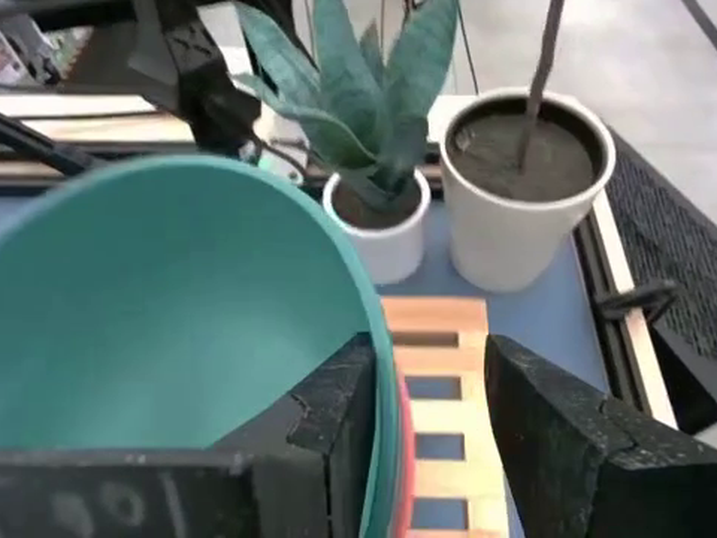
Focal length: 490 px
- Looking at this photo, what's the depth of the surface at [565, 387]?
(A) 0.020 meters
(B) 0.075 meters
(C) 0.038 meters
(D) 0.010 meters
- B
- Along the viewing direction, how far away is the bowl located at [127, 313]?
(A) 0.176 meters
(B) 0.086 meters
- A
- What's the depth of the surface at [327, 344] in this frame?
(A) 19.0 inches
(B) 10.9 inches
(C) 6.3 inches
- C
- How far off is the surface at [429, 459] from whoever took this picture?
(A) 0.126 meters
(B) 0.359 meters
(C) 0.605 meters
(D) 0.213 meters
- D
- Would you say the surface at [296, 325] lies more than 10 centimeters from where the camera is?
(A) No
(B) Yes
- B
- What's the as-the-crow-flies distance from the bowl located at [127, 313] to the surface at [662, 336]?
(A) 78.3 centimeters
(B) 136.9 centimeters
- A
